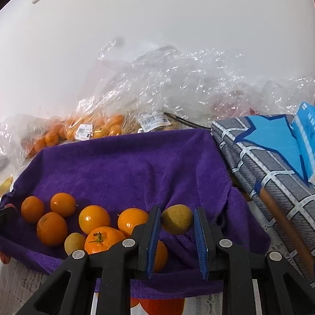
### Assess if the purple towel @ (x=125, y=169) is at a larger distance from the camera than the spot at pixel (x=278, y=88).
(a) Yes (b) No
(b) No

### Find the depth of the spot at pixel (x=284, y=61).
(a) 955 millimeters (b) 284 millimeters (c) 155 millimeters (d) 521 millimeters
(b) 284 millimeters

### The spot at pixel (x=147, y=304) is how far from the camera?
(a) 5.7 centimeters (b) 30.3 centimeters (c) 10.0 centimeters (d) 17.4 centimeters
(c) 10.0 centimeters

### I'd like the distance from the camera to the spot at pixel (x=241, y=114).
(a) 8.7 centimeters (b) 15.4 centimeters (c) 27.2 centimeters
(c) 27.2 centimeters

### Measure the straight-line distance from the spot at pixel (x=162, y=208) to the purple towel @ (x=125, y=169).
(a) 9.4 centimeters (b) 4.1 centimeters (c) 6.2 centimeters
(a) 9.4 centimeters

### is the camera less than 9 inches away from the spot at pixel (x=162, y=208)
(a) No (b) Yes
(b) Yes

